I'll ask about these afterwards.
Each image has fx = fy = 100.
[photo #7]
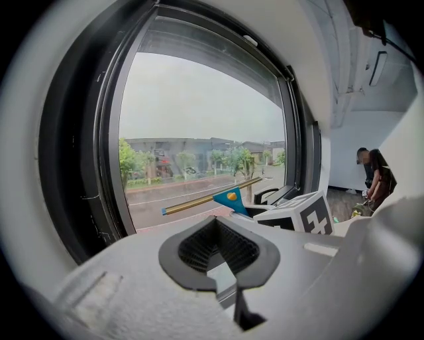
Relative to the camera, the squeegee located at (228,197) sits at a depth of 258 mm.
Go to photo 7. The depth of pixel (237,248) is 69 mm.
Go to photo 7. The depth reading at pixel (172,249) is 51 mm.
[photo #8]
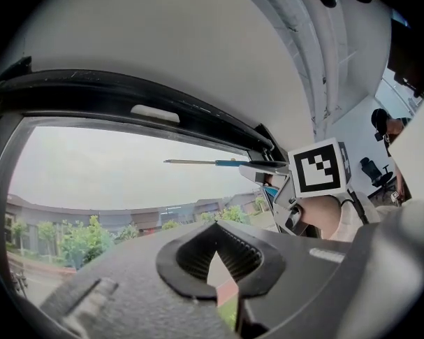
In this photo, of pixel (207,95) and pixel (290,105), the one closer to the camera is pixel (207,95).
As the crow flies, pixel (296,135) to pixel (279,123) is 290 mm.
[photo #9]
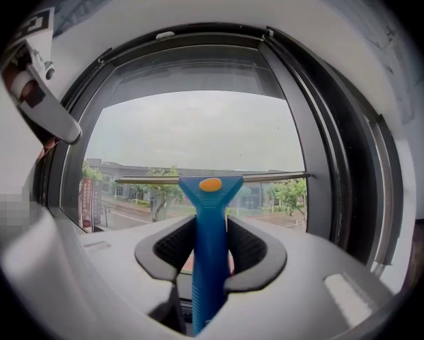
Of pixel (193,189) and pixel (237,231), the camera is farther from pixel (193,189).
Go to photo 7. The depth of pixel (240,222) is 87 mm.
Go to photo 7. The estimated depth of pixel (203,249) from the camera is 78 mm.
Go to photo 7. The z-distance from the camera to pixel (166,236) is 64 mm.
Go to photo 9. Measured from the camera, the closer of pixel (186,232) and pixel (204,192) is pixel (186,232).
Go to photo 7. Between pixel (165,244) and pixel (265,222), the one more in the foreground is pixel (165,244).
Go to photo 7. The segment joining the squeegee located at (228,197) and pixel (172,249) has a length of 219 mm.
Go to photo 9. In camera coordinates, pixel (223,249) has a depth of 80 mm.
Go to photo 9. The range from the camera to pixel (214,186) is 117 mm.
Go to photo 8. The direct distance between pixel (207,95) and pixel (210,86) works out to 28 mm.
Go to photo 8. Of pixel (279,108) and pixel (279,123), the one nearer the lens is pixel (279,108).
